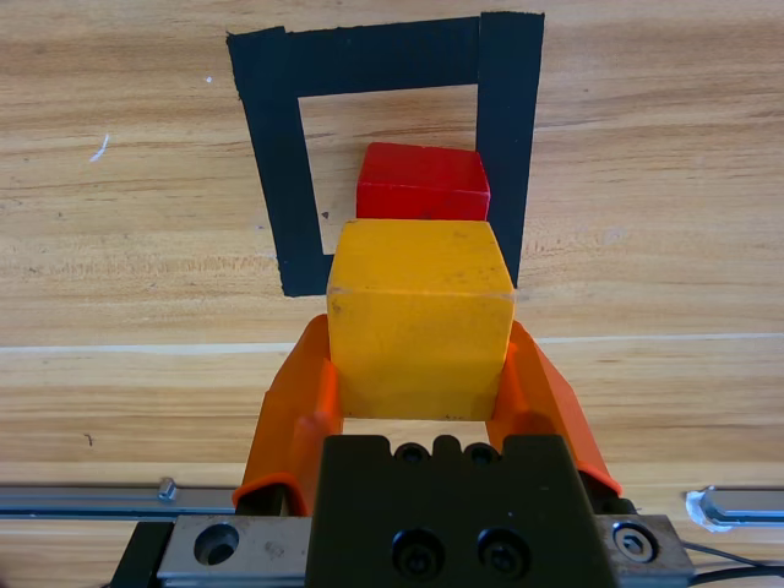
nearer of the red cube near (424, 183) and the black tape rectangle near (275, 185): the red cube
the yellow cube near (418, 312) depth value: 4 inches
